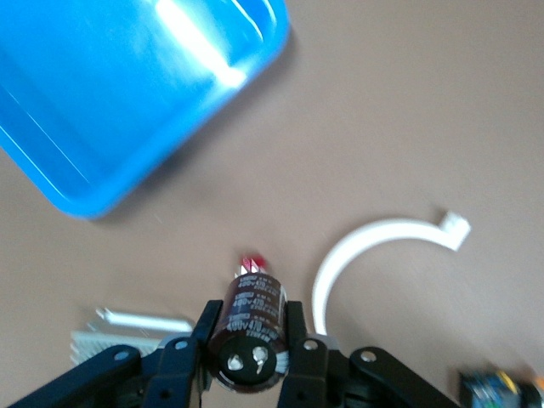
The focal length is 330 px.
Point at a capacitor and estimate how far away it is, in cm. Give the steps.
Pixel: (248, 350)
Endpoints: (216, 324), (285, 324)
Size in the image = 285 - 216 = 69 px
Real size ~ 2.5 cm
Distance = focal length * real size / size in the image = 330 * 2.5 / 69 = 12.0 cm
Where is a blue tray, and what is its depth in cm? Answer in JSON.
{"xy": [108, 82], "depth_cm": 30.2}
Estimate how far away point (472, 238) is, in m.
0.302
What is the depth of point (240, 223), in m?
0.311
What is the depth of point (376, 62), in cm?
29.1
